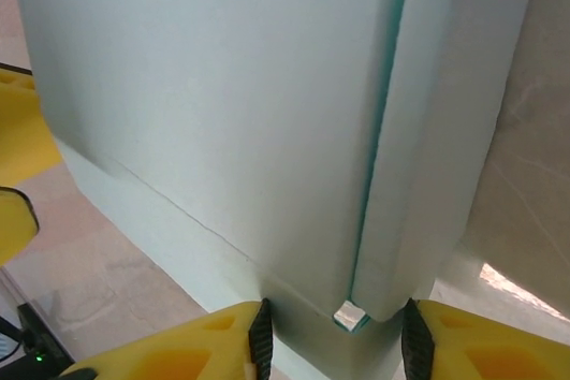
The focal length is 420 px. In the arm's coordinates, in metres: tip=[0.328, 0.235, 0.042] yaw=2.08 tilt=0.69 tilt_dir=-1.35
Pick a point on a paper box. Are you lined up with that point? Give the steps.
Paper box: at (229, 77)
Where the gripper would land if lowered vertically: (336, 322)
Offset right in the image ≈ -0.014 m
Offset up in the image ≈ 0.053 m
Image right, in the arm's axes = (cos(yaw), sin(yaw)) = (cos(2.08), sin(2.08)) = (-0.487, 0.873)
Image up, in the arm's axes = (-sin(yaw), cos(yaw)) = (-0.873, -0.487)
Move = offset right × image right + offset up × image up = -0.014 × (-0.487, 0.873) + 0.053 × (-0.873, -0.487) = (-0.039, -0.038) m
Target = tip + move = (0.328, 0.235) + (-0.039, -0.038) = (0.289, 0.197) m
Distance to move = √((-0.039)² + (-0.038)²) = 0.054 m
Lined up (within 0.02 m)? 0.054 ≥ 0.02, so no
